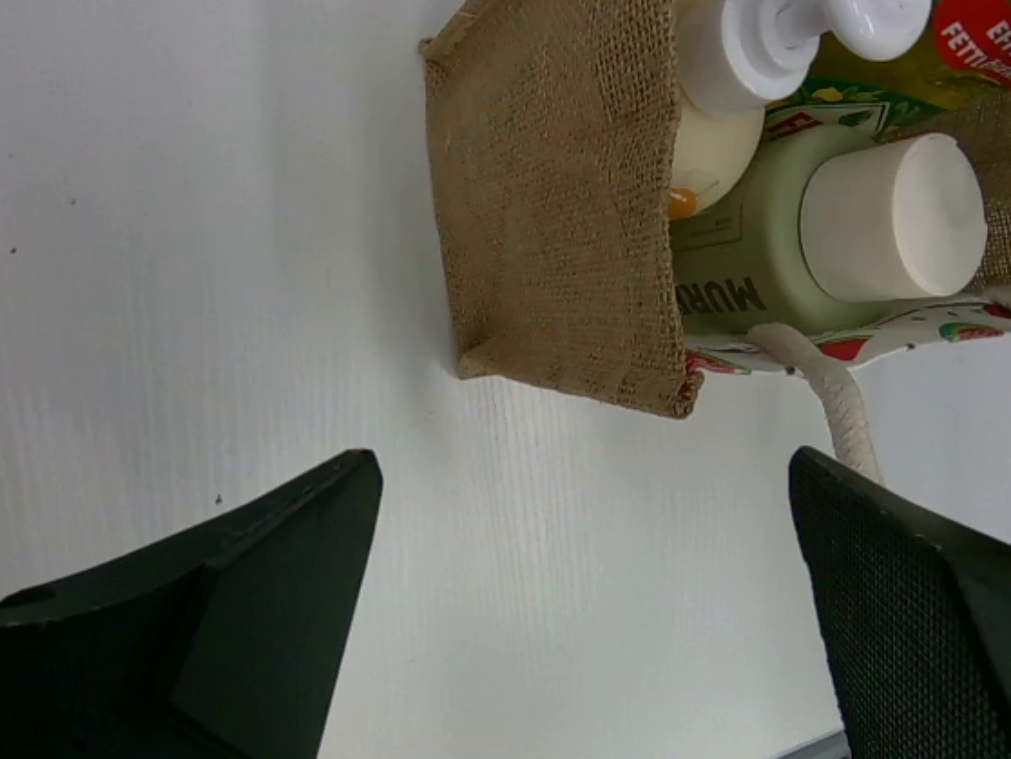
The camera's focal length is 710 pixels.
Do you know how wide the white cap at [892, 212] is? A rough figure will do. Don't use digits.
Five centimetres.
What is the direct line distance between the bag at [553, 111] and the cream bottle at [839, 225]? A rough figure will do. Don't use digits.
Nine centimetres.
